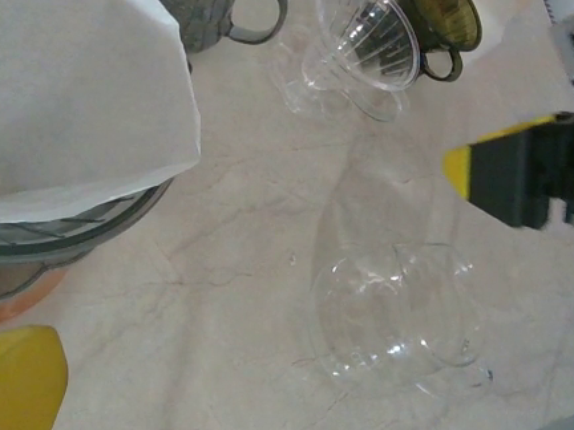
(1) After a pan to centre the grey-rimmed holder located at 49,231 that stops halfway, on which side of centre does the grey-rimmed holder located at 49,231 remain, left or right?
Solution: Left
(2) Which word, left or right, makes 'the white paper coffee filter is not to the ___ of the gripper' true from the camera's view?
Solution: Right
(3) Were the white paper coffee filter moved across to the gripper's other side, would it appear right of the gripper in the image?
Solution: Yes
